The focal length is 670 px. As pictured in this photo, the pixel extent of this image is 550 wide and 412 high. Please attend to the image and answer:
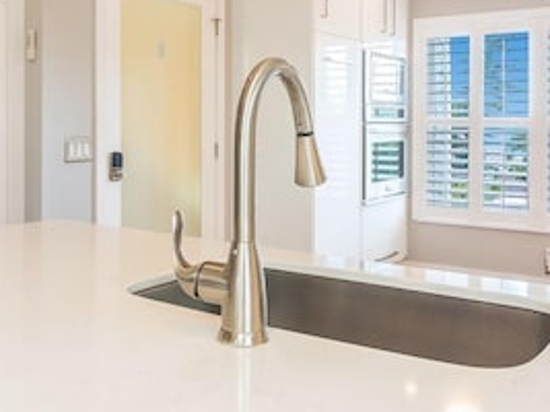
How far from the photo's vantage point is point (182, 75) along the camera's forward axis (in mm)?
3933

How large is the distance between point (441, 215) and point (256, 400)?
455 centimetres

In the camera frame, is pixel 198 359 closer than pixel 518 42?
Yes

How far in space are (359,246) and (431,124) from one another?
1.22 m

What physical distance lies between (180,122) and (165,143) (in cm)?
17

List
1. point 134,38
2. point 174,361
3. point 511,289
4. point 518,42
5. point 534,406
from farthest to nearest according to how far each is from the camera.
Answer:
point 518,42, point 134,38, point 511,289, point 174,361, point 534,406

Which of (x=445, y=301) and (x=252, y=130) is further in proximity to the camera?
(x=445, y=301)

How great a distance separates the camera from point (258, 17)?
13.7 feet

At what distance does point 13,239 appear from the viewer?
1.79 metres

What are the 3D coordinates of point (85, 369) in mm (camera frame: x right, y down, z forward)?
(-244, 208, 878)

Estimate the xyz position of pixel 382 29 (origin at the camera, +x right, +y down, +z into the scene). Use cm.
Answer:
(77, -127, 472)

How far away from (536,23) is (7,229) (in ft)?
13.1

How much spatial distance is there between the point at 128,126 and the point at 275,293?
2289 mm

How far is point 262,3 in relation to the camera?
415cm

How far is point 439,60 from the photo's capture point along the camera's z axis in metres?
5.07

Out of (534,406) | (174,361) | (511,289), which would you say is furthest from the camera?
(511,289)

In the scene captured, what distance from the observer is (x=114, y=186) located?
3.50 meters

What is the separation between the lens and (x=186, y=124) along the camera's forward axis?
3.99 metres

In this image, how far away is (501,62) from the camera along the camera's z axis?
4.82 meters

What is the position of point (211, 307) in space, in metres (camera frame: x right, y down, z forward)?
(-0.14, 0.22, 1.46)

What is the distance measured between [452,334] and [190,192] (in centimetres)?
289

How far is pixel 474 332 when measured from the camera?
1276 mm

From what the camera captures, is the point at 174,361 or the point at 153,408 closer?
the point at 153,408
